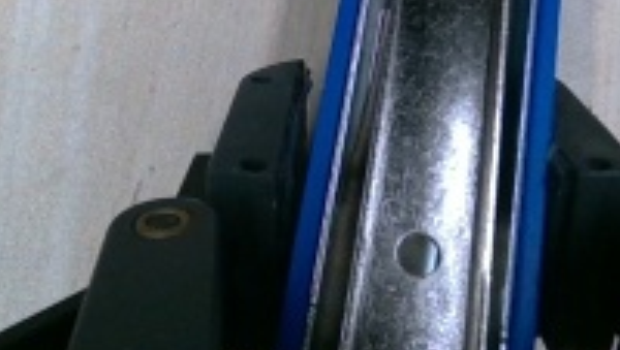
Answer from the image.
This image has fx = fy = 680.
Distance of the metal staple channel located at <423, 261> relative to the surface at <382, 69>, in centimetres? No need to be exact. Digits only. 2
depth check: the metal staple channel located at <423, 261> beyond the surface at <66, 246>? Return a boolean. false
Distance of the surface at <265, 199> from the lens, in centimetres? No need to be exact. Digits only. 7
